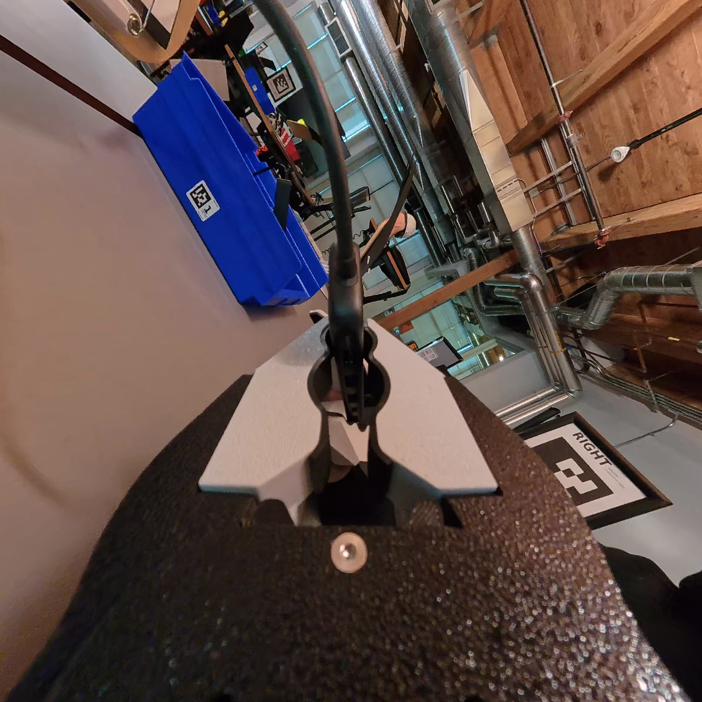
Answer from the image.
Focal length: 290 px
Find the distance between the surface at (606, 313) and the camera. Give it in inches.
Close to 109.4 inches.
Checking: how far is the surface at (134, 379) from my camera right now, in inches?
The surface at (134, 379) sits about 7.8 inches away.
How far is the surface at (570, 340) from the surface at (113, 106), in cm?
About 475.3 centimetres apart.
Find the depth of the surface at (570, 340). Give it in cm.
I'd say 388.5 centimetres.
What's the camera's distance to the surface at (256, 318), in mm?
About 427 millimetres from the camera.
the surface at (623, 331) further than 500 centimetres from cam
no
